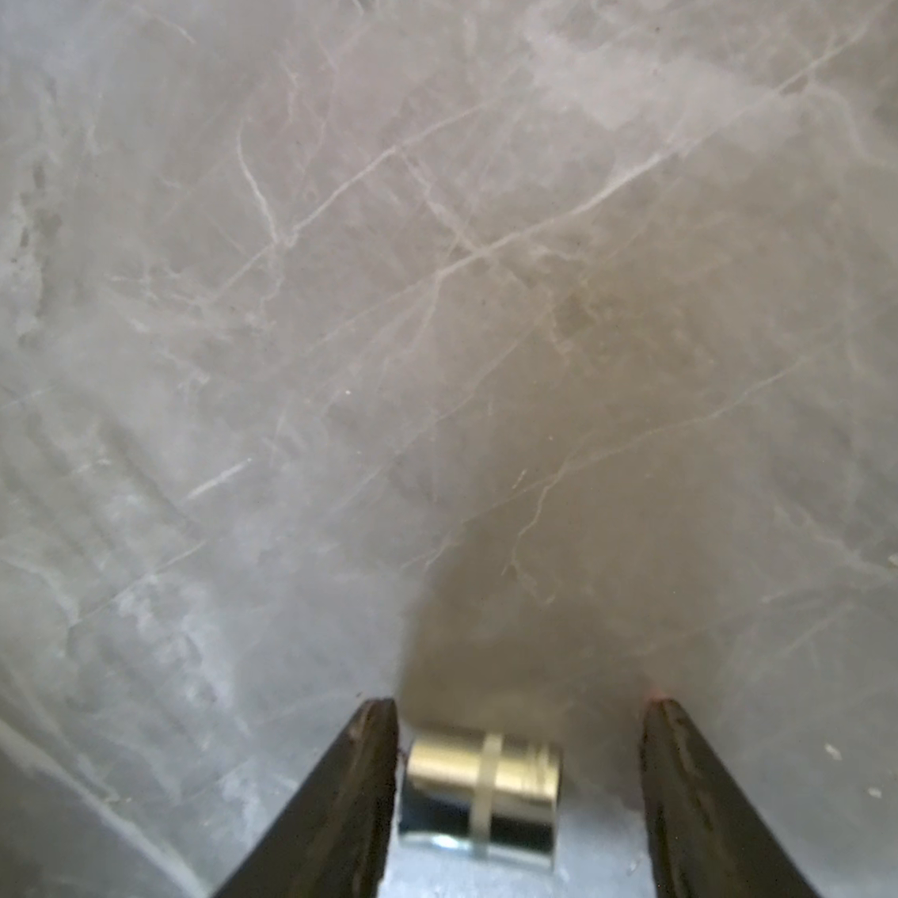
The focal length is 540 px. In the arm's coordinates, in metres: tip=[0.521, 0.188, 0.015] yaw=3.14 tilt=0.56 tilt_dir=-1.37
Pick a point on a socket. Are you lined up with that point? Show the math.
Socket: pixel (480, 785)
Where the gripper would land: (509, 717)
Error right in the image ≈ -0.004 m
Error up in the image ≈ -0.007 m
Image right, in the arm's axes = (cos(yaw), sin(yaw)) = (cos(3.14), sin(3.14)) = (-1.000, 0.002)
Image up, in the arm's axes = (-sin(yaw), cos(yaw)) = (-0.002, -1.000)
Move = error right × image right + error up × image up = -0.004 × (-1.000, 0.002) + (-0.007) × (-0.002, -1.000) = (0.004, 0.007) m
New position = tip + move = (0.521, 0.188) + (0.004, 0.007) = (0.525, 0.195) m
Length of the move = √(0.004² + 0.007²) = 0.008 m
Lined up (within 0.02 m)? 0.008 < 0.02, so yes
